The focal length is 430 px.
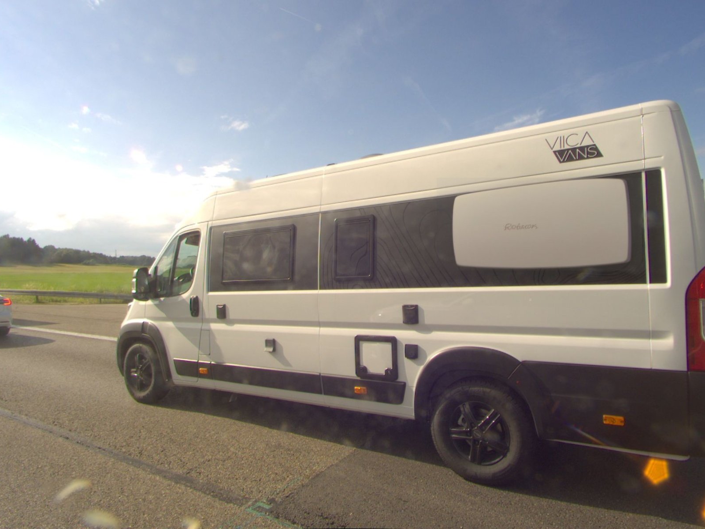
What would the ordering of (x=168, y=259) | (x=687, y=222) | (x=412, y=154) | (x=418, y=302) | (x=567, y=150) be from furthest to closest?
(x=168, y=259) > (x=412, y=154) > (x=418, y=302) > (x=567, y=150) > (x=687, y=222)

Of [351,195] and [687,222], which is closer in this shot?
[687,222]

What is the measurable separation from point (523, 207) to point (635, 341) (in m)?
1.05

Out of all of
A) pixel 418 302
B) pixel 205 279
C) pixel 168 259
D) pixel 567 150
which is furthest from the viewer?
pixel 168 259

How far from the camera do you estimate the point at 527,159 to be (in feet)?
9.95

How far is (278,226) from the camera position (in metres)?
4.12

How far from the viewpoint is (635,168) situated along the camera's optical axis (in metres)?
2.67

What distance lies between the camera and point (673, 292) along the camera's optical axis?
254 cm

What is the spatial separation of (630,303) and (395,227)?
165cm

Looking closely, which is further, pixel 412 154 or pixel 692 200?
pixel 412 154

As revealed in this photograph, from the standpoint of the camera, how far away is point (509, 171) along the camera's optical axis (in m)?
3.10

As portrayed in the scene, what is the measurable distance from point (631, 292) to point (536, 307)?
540 millimetres

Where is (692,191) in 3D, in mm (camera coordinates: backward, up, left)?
(-2531, 407, -1963)

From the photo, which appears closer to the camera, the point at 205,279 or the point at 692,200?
the point at 692,200

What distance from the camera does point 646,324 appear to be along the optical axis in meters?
2.58

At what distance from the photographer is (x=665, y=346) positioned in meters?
2.53

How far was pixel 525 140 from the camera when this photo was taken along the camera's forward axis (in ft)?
10.1

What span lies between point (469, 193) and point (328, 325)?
5.10 feet

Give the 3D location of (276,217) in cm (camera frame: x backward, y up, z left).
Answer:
(-414, 44, 73)

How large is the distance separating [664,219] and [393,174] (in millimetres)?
1845

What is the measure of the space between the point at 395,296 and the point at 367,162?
3.75ft

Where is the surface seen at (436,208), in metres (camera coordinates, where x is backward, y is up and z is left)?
(-3.43, 0.42, -0.66)

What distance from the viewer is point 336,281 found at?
12.1ft
